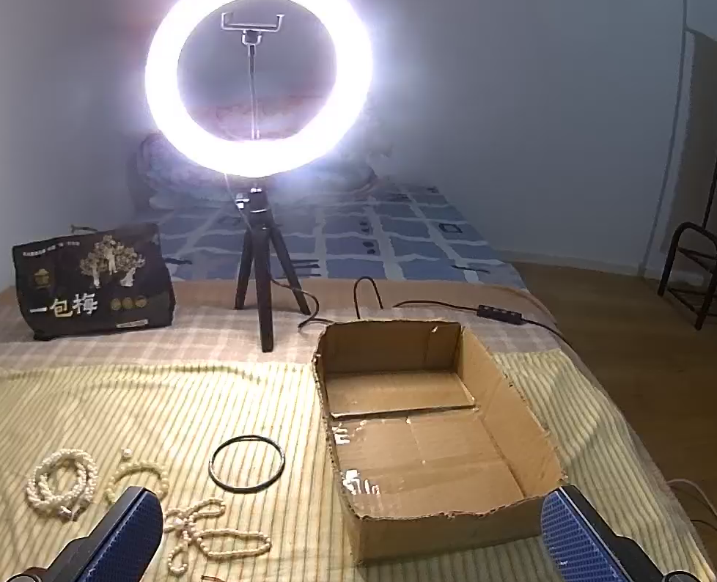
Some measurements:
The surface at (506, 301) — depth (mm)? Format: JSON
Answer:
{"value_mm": 741}
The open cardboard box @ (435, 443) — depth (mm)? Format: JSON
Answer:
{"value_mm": 405}
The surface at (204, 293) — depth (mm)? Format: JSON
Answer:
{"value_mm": 706}
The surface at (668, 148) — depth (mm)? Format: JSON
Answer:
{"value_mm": 1719}
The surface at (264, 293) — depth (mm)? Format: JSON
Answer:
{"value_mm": 573}
